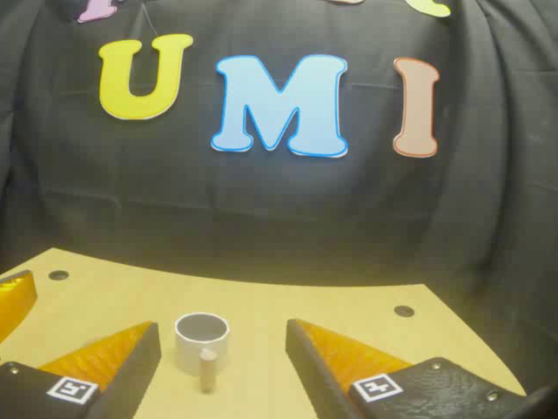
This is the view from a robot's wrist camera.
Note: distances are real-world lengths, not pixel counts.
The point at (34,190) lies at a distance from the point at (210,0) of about 93 cm.
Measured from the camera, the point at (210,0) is 62 cm away.
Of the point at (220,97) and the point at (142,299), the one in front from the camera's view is the point at (142,299).
